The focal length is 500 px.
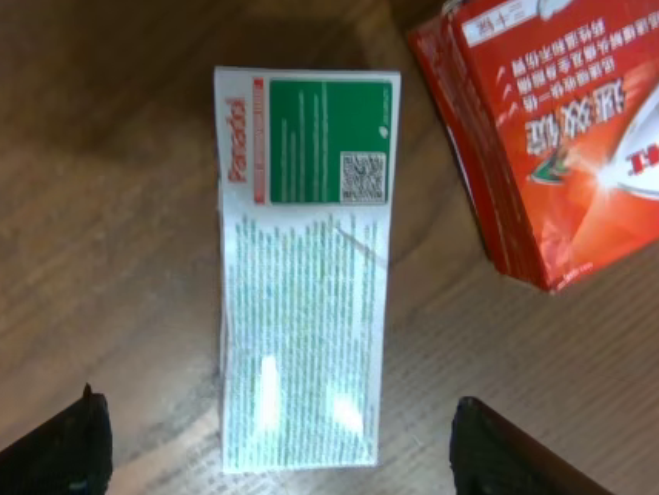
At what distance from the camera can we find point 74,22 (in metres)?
0.143

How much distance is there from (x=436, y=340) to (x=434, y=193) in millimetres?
53

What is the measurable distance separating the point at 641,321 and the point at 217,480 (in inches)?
6.69

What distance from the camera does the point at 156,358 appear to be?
16.7 cm

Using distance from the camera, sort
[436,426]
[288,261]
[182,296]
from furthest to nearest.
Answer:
[436,426]
[182,296]
[288,261]

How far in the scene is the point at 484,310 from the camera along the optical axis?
0.612 feet

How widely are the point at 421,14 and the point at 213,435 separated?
6.27 inches

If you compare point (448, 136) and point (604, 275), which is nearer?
point (448, 136)

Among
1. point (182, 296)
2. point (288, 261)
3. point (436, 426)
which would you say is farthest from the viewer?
point (436, 426)

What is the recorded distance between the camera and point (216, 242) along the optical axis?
0.536ft

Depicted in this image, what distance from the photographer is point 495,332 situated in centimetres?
18.9

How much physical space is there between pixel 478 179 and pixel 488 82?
3.7 cm

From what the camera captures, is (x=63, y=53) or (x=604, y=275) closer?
(x=63, y=53)

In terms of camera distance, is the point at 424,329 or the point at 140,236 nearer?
the point at 140,236

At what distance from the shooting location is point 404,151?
0.170 meters

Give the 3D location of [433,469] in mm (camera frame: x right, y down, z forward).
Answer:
(40, 86, 196)

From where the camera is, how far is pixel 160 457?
0.174 meters

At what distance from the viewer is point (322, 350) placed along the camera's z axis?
147 millimetres

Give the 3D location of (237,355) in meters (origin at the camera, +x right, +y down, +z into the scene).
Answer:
(-0.027, 0.031, 0.143)

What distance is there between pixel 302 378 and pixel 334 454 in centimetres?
2.8

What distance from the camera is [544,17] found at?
0.133 m

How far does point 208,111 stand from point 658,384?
199mm

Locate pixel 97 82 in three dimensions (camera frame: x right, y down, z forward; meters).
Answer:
(-0.071, -0.051, 0.148)
